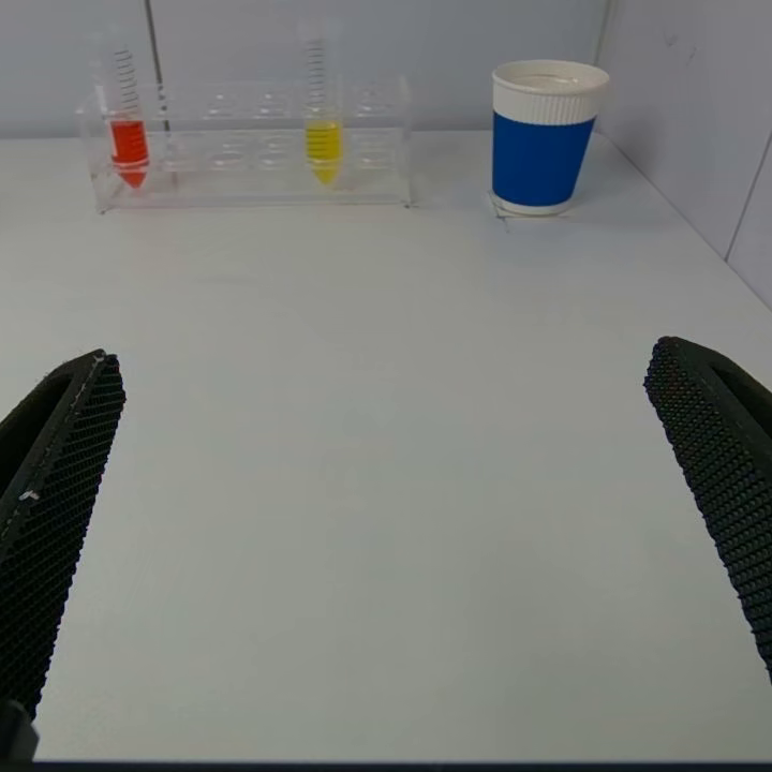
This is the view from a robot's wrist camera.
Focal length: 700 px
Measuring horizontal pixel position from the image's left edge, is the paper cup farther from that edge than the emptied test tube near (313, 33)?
yes
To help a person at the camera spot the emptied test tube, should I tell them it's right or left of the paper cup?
left
